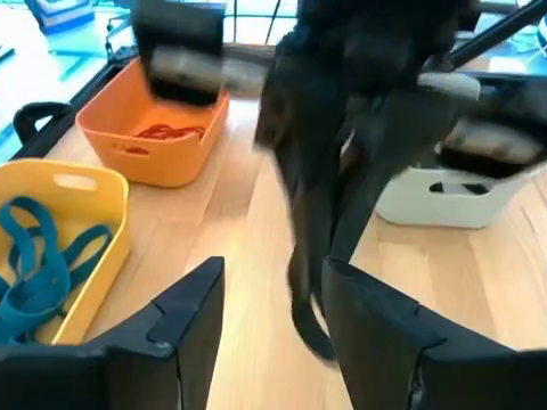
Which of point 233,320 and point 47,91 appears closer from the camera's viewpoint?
point 233,320

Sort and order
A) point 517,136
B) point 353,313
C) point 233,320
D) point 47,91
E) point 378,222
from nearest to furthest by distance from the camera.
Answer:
1. point 353,313
2. point 517,136
3. point 233,320
4. point 378,222
5. point 47,91

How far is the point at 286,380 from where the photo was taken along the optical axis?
0.287 m

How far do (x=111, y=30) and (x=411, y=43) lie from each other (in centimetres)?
337.6

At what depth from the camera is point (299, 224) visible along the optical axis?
0.458 ft

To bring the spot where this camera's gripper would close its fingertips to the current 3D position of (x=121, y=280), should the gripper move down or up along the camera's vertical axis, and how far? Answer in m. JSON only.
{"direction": "down", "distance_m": 0.053}

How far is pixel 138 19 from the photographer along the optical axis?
13.0cm

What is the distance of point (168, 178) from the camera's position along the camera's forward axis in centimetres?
41.8

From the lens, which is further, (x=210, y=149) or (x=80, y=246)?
(x=210, y=149)

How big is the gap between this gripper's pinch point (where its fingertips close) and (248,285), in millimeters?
244

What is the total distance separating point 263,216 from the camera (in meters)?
0.408

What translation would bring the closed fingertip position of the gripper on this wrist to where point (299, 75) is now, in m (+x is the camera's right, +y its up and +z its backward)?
(0.008, 0.066, -0.024)

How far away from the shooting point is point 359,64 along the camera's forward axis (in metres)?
0.139

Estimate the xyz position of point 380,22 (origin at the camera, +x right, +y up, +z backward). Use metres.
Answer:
(0.039, 0.068, -0.140)

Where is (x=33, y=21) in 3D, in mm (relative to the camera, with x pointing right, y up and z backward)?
(-2100, 1613, -3048)

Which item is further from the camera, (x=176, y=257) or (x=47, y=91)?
(x=47, y=91)

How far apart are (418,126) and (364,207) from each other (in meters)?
0.036

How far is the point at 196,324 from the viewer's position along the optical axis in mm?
65

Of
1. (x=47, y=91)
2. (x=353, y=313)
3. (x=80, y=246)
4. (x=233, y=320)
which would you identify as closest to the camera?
(x=353, y=313)

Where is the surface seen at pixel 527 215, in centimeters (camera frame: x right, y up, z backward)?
(27.7, -1.2, -42.7)

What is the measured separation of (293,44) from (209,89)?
45 mm

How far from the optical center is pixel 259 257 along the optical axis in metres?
0.369

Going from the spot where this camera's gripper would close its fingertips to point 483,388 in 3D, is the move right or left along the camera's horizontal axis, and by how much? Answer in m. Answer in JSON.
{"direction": "right", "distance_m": 0.025}

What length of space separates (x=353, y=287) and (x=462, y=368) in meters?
0.034

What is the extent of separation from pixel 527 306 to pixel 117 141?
1.391ft

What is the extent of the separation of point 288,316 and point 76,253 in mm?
214

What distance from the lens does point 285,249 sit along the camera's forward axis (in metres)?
0.377
